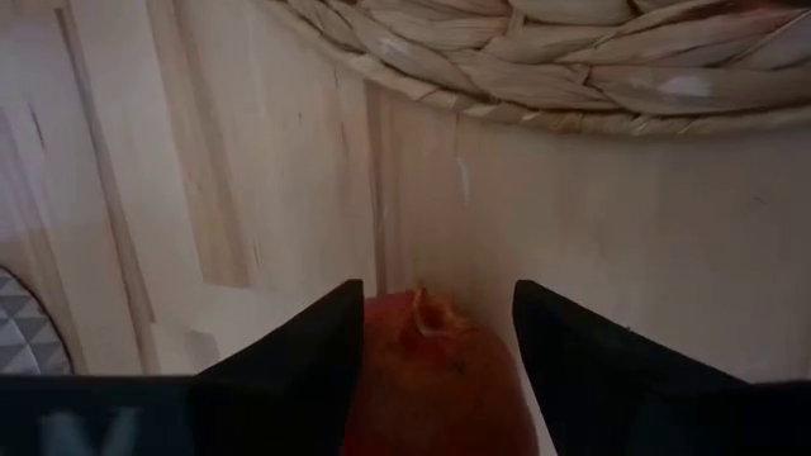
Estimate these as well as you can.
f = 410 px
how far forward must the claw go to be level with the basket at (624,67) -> About 27 millimetres
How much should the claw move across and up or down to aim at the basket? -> Right by 50 millimetres, then up by 60 millimetres
